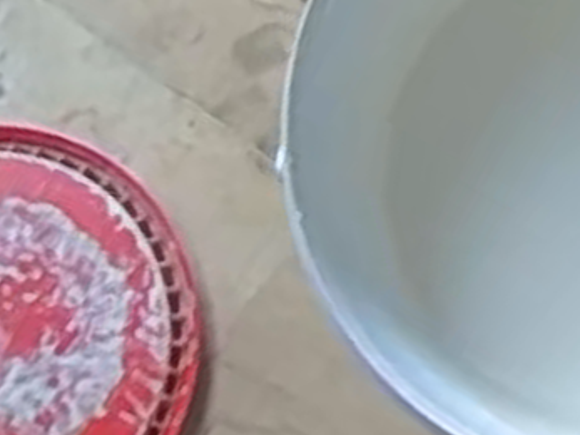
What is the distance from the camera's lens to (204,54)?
3.273 ft

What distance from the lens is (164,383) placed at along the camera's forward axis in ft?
3.003

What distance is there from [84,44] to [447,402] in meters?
0.516

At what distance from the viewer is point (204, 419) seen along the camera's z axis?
91.5 centimetres

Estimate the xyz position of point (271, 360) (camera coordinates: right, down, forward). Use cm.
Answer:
(-1.2, 9.7, 92.7)

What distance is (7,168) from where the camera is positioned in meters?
0.961

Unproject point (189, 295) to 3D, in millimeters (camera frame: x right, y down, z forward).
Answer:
(-67, 53, 932)

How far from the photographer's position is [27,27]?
1017mm

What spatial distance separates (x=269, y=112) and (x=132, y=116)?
9.9cm

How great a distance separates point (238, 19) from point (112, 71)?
0.100 m

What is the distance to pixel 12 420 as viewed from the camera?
906 millimetres

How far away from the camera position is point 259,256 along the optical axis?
948mm

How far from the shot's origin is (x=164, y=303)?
0.928 m

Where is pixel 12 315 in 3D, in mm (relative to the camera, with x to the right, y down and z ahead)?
(-184, 65, 928)

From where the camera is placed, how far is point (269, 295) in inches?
37.06
